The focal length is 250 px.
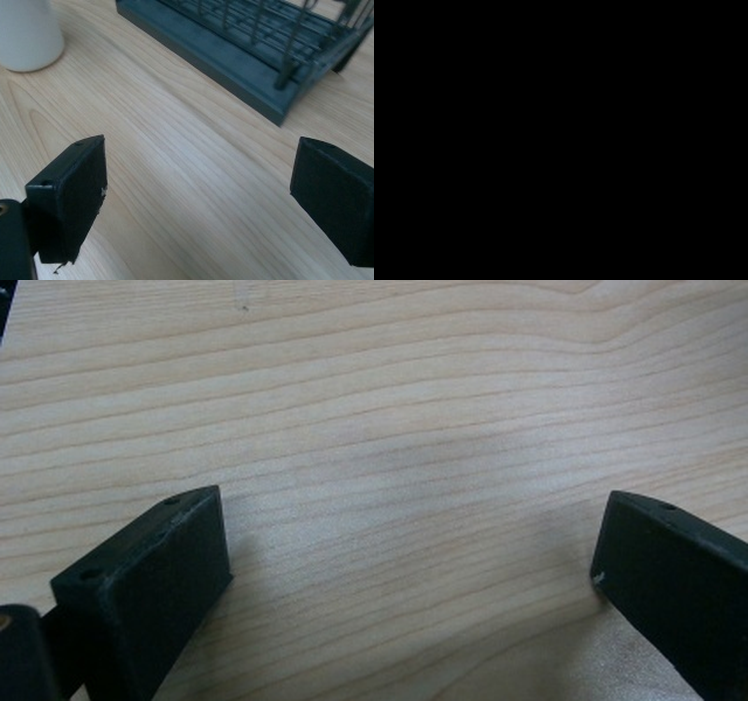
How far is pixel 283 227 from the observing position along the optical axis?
0.157 metres

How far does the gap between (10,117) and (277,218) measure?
0.216 meters

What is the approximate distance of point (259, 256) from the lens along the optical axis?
0.484 ft

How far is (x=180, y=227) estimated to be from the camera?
155 mm

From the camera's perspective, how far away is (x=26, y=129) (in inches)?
7.65

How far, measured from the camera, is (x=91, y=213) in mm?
82

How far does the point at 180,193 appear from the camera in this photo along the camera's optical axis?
0.550ft

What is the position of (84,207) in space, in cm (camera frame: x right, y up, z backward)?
(-3.2, -2.1, -7.7)

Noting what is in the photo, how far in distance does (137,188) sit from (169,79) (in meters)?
0.108

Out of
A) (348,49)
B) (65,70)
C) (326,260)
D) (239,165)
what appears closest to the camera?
(326,260)

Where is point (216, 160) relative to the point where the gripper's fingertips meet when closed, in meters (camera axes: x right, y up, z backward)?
(0.018, -0.008, -0.070)

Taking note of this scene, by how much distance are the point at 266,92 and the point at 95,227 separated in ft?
0.512

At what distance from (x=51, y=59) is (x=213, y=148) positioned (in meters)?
0.177

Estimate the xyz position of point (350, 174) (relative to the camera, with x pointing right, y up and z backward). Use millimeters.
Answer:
(45, -10, -73)

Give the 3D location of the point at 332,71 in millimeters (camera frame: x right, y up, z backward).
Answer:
(134, 63, -240)

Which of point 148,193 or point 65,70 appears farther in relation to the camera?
point 65,70

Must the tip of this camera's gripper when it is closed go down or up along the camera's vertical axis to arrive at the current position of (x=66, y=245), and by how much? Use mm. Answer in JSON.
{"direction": "down", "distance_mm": 22}

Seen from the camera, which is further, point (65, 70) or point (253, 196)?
point (65, 70)

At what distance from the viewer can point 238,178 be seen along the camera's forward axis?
17.5 centimetres

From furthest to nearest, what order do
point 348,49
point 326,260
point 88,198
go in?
point 348,49
point 326,260
point 88,198

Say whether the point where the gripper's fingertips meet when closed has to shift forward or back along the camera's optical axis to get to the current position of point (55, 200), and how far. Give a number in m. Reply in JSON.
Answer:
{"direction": "back", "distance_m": 0.050}

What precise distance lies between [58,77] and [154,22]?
110 mm

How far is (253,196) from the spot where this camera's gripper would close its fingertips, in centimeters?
7.5

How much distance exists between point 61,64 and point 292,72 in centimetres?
20.9

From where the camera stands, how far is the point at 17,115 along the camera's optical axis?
20.2 centimetres

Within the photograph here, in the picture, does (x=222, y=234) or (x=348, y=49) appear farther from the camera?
(x=348, y=49)

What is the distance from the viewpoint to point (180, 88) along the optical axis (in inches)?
8.83
